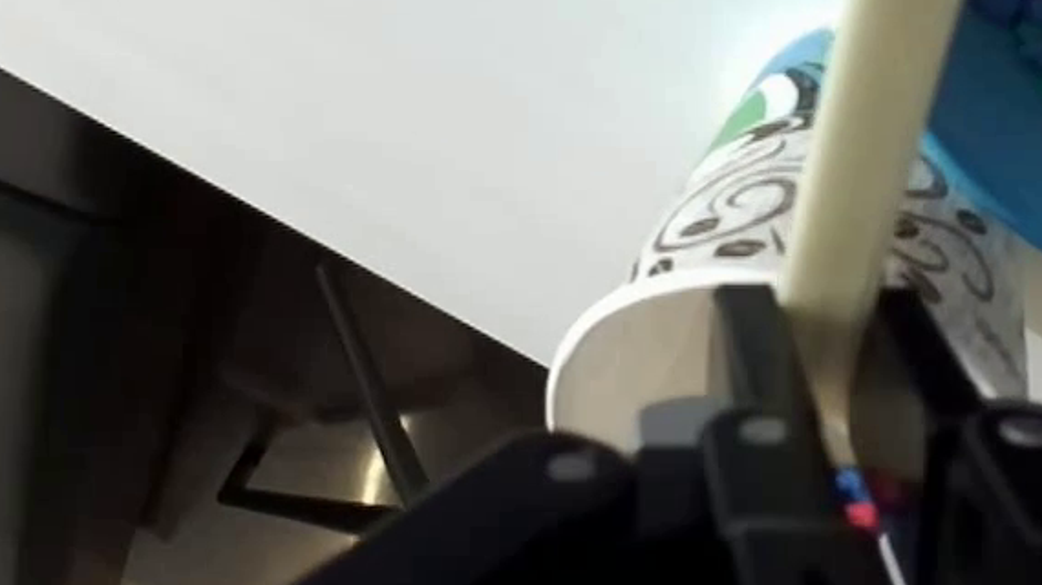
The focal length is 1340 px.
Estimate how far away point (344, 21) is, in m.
0.353
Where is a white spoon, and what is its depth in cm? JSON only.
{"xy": [894, 35], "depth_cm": 13.6}
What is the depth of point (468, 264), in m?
0.395
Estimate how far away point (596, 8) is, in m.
0.326
